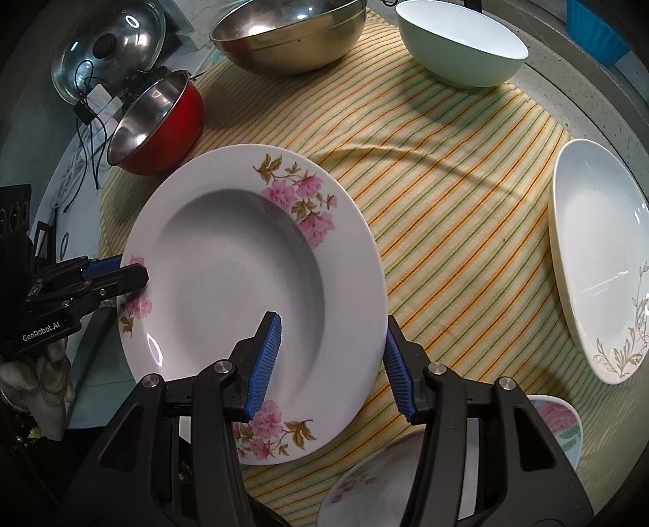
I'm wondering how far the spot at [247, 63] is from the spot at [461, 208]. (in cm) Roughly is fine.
I'd say 20 cm.
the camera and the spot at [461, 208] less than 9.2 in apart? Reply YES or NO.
YES
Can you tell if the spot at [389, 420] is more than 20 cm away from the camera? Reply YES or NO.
NO
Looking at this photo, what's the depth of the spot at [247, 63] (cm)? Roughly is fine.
Roughly 15 cm from the viewpoint.
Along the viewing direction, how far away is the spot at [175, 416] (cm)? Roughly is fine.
Its depth is about 6 cm.
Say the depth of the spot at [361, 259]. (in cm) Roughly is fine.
Roughly 11 cm from the viewpoint.
